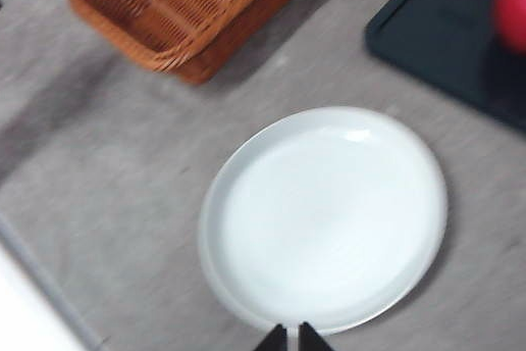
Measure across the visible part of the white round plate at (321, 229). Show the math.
Physical size ≈ 18.7 cm
Edge pixels: (200, 220), (444, 220)
Size in the image = 444 - 200 = 244 px
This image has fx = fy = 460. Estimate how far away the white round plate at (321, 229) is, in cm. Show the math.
Distance from the camera = focal length * physical size / size in the image = 460 * 18.7 / 244 = 35.3 cm
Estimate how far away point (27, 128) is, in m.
0.496
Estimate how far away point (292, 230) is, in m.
0.364
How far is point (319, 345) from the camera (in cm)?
10.7
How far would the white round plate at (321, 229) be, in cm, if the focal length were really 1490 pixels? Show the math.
Distance from the camera = focal length * physical size / size in the image = 1490 * 18.7 / 244 = 114.2 cm
